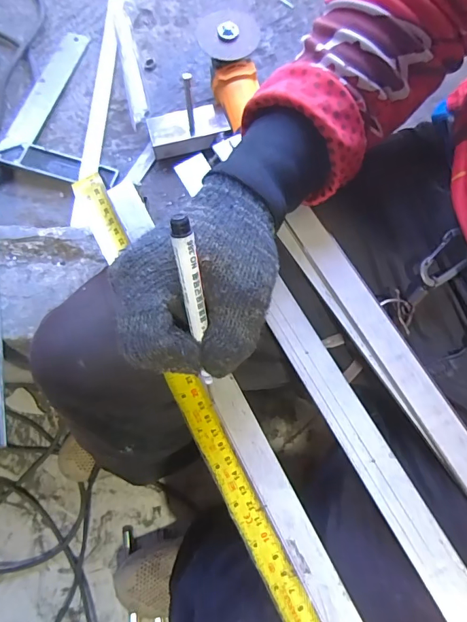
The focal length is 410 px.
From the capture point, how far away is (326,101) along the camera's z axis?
0.26m

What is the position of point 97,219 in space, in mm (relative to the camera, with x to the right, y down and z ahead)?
(-107, -72, 324)

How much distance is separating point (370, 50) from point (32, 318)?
0.40 meters

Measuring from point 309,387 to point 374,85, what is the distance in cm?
19.6

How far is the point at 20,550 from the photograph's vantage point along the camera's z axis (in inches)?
27.58

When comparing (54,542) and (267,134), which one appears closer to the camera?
(267,134)

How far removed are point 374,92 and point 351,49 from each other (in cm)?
2.9

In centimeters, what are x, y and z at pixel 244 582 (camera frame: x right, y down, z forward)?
(0.7, 19.3, 29.0)

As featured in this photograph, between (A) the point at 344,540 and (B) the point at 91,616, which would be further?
(B) the point at 91,616

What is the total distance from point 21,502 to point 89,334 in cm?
60.5

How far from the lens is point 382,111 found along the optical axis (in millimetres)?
280

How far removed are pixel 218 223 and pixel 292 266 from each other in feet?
0.35

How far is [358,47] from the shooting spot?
10.41 inches

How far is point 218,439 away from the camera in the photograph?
275 millimetres

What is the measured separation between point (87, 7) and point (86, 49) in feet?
0.32

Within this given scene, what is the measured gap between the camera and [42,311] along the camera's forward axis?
45.8cm

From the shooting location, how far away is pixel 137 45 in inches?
28.49

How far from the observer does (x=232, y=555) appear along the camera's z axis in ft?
1.12

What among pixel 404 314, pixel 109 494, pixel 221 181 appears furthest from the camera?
pixel 109 494

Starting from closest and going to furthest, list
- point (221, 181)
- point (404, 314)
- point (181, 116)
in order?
point (221, 181) < point (404, 314) < point (181, 116)

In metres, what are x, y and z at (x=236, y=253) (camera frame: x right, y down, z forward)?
(0.002, -0.031, 0.222)

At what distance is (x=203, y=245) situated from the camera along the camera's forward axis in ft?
0.72

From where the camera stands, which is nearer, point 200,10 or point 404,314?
point 404,314
